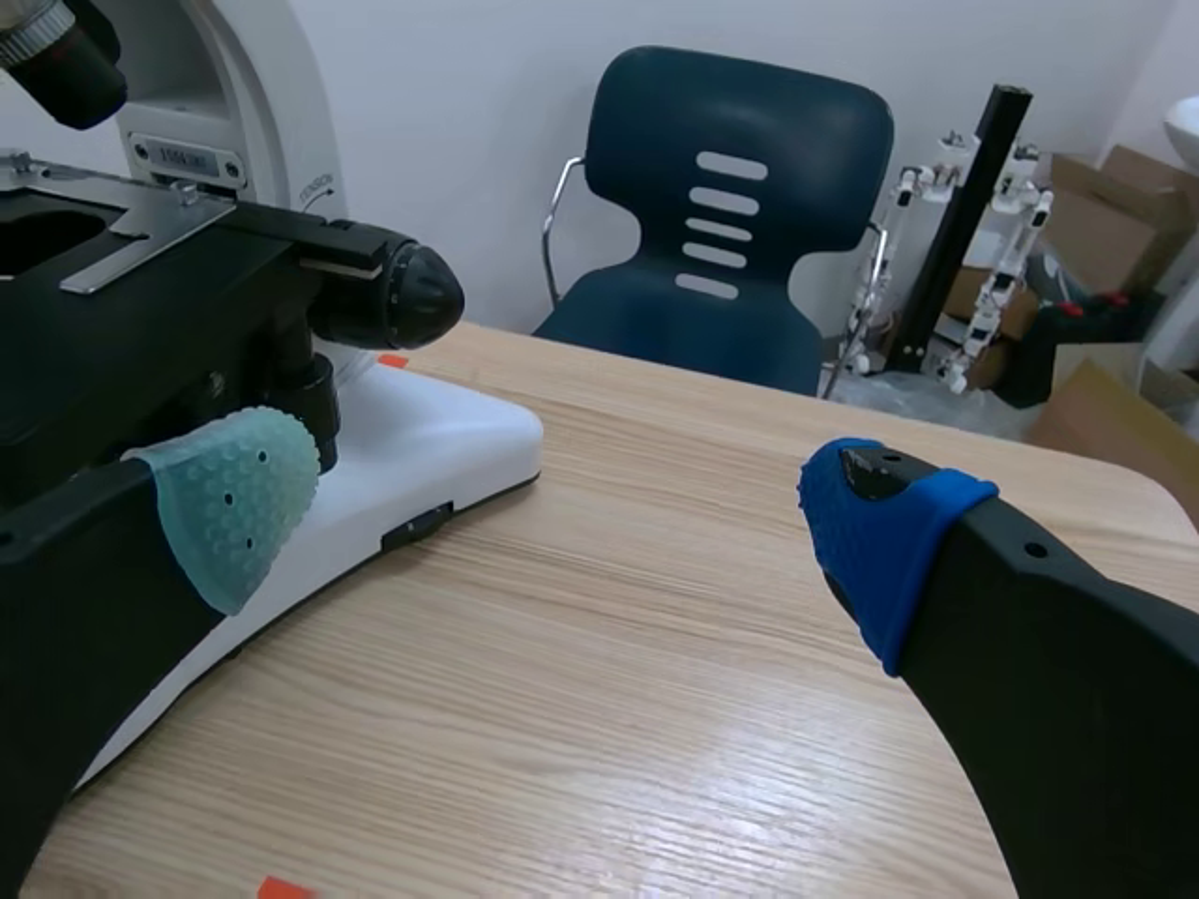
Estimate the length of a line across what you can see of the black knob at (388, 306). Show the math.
True span ≈ 6.3 cm
Edge pixels: (323, 338), (451, 276)
Apparent span = √((451 − 323)² + (338 − 276)²) = 142 px
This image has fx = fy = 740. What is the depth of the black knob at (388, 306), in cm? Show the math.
Distance = focal length × true span / apparent span = 740 × 6.3 / 142 = 32.8 cm
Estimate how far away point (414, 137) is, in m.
1.145
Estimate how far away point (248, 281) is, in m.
0.219
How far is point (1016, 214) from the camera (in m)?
1.552
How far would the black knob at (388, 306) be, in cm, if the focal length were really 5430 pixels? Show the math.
Distance = focal length × true span / apparent span = 5430 × 6.3 / 142 = 240.9 cm
